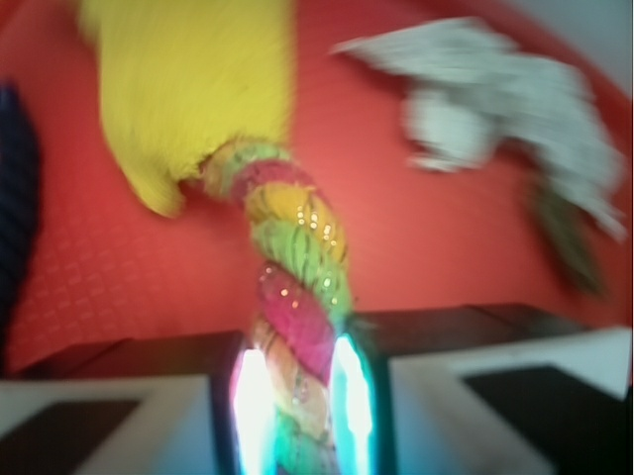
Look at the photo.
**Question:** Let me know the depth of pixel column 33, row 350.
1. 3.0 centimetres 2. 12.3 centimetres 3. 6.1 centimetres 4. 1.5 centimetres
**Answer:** 2. 12.3 centimetres

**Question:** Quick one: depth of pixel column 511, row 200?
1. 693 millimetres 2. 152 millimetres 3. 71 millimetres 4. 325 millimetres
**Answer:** 2. 152 millimetres

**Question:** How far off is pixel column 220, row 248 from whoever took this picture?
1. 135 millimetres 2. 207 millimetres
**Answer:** 1. 135 millimetres

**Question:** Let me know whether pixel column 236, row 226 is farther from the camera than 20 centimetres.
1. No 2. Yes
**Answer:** 1. No

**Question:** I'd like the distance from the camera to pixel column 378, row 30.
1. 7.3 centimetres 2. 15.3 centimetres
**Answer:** 2. 15.3 centimetres

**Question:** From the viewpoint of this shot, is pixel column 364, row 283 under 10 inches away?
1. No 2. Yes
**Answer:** 2. Yes

